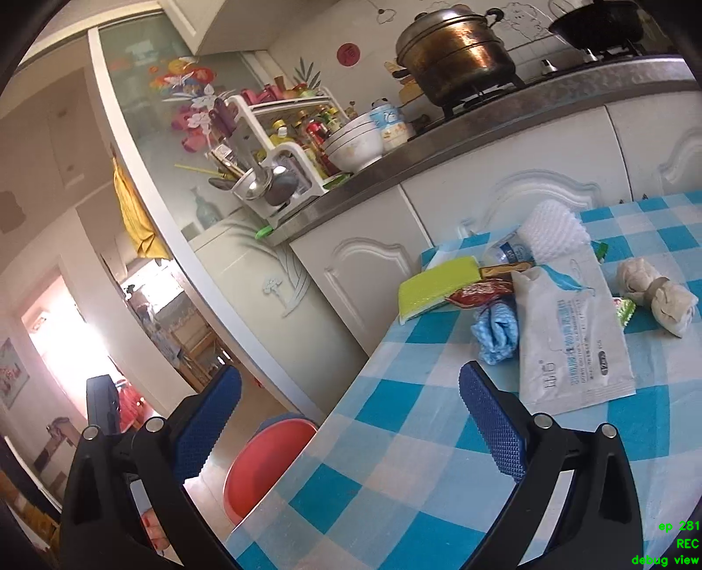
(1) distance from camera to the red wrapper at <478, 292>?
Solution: It's about 22.7cm away.
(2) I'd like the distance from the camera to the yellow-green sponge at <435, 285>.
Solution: 34.9cm or so.
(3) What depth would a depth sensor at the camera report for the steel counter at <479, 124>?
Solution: It's roughly 31.1cm from the lens.
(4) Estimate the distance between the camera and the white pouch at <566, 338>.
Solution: Around 15.6cm.
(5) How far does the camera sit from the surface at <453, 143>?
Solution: That's 35.5cm.
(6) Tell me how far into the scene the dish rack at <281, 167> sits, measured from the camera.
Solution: About 58.4cm from the camera.
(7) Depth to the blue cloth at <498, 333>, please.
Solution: Close to 19.4cm.
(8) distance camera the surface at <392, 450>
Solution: Looks like 19.7cm.
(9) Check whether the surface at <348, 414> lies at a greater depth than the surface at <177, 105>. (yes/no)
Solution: No
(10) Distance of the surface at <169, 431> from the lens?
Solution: Its depth is about 6.0cm.
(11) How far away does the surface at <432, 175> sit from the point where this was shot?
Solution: About 43.0cm from the camera.
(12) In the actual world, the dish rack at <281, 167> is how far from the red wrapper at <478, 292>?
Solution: Around 54.5cm, point to point.
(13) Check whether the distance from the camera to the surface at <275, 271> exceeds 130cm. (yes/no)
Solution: No
